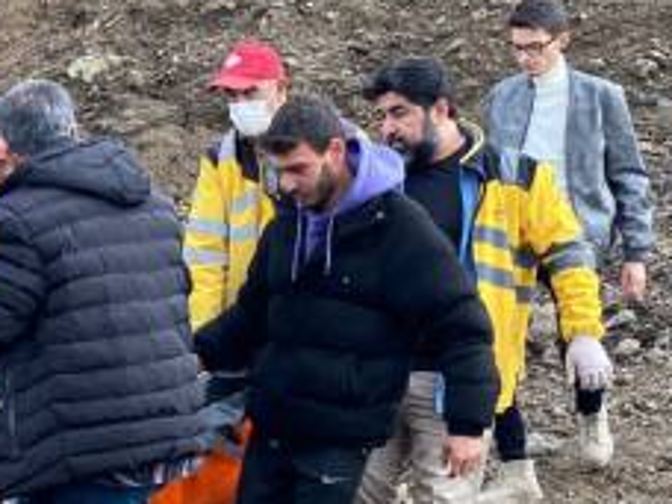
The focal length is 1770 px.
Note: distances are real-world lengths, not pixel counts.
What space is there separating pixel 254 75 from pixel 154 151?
15.6ft

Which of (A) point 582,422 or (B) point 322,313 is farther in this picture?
(A) point 582,422

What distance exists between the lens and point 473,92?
31.4 feet

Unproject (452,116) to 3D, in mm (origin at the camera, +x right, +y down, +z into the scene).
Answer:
(293, -346, 4649)

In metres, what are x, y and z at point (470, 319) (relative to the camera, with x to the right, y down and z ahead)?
(0.30, 0.16, 4.12)

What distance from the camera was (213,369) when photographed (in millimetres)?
4435

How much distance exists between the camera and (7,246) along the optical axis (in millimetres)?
3837

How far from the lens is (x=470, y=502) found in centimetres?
463

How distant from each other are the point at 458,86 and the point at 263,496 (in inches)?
223

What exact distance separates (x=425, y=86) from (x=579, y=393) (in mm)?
1821

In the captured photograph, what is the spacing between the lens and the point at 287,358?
414 cm

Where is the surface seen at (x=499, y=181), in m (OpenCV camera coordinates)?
(0.42, -0.18, 4.72)

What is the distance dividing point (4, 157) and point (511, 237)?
136cm

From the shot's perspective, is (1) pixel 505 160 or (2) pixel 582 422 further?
(2) pixel 582 422

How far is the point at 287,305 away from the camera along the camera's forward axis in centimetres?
414

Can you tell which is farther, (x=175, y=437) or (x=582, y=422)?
(x=582, y=422)

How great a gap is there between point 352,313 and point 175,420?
1.60ft

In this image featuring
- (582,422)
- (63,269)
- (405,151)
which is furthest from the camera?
(582,422)

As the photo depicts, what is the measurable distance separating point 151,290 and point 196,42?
637 cm

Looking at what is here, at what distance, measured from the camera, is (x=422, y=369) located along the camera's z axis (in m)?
4.39

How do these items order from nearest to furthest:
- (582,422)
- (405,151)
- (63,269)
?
(63,269), (405,151), (582,422)

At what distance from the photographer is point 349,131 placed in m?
4.09

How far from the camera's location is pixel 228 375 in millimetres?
4377
